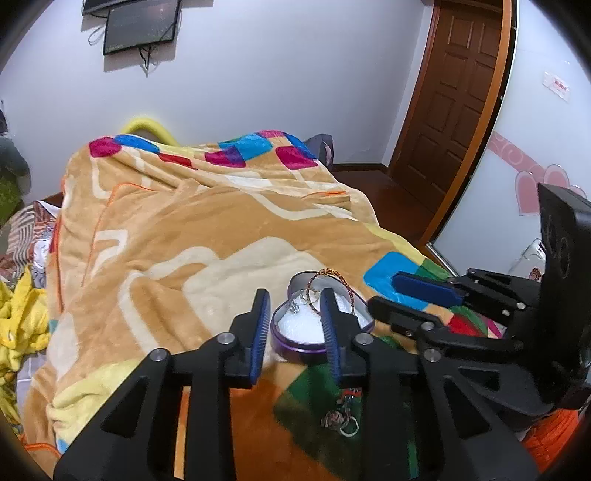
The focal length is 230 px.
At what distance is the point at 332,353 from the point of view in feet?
0.254

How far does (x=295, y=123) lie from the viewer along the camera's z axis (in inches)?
55.05

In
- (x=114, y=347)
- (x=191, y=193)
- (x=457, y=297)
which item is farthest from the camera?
(x=191, y=193)

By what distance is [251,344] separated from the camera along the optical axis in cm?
7.6

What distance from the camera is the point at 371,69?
1298mm

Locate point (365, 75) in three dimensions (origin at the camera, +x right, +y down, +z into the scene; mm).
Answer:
(518, -1218, 1319)

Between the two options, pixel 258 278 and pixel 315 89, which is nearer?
pixel 258 278

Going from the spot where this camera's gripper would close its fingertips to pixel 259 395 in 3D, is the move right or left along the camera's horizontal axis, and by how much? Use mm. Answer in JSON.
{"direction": "left", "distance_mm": 31}

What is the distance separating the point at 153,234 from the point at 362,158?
6.538 ft

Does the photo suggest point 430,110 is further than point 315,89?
Yes

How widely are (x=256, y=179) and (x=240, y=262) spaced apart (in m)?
0.364

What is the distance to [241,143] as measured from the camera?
65.9cm

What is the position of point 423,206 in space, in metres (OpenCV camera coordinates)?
(1.123, -0.282, 1.763)

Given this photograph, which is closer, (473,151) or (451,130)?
(473,151)

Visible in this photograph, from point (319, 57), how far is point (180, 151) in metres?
1.152

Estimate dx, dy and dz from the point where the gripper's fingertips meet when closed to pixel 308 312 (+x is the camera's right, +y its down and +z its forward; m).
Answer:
(0.013, 0.040, 0.094)

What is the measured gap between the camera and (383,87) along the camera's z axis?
1458 millimetres

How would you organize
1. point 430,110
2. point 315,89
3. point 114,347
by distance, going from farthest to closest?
point 430,110 → point 315,89 → point 114,347

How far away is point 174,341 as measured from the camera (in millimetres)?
179

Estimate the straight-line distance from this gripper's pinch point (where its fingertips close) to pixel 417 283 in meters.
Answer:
0.092

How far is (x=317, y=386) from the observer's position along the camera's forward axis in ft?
0.573

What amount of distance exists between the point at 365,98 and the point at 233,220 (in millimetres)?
1716

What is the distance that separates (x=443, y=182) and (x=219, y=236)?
184.4 cm

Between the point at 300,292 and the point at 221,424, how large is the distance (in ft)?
0.655

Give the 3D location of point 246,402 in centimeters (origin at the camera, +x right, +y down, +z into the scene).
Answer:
(-4.2, 13.8, 15.2)

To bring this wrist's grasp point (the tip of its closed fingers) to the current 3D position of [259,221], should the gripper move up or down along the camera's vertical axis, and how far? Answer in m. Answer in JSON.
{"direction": "up", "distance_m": 0.060}

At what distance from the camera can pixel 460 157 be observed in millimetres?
1319
